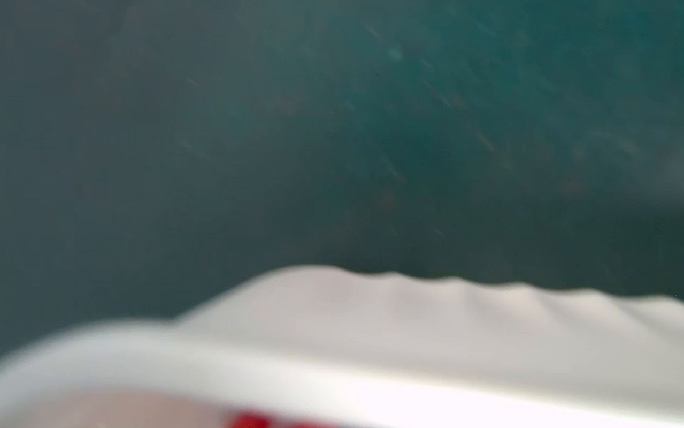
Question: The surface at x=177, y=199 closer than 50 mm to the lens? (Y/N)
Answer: N

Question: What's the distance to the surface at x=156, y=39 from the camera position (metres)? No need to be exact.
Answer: 0.11

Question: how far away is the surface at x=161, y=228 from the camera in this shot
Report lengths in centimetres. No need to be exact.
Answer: 11

